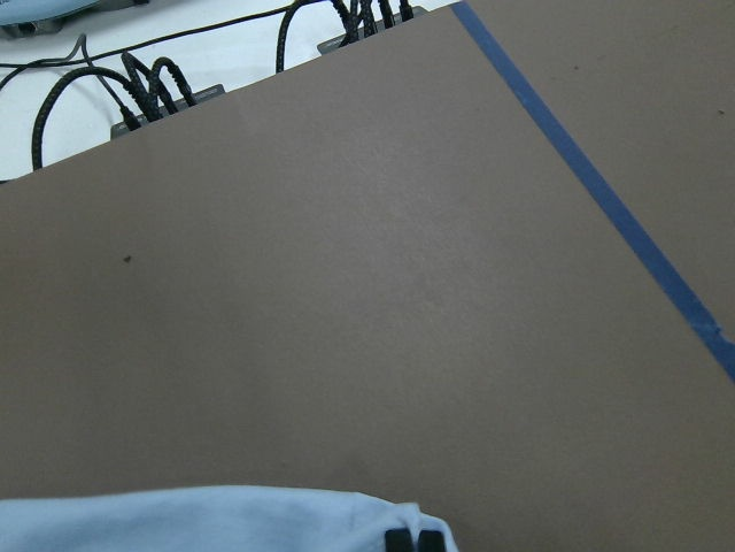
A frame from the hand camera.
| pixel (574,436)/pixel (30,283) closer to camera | Pixel (574,436). |
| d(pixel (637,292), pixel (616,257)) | 0.7 in. |
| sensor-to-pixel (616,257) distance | 9.1 in. |
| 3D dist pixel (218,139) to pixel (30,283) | 4.6 in. |
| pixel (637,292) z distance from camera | 8.8 in. |
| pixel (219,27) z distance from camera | 18.1 in. |
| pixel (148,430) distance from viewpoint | 8.6 in. |
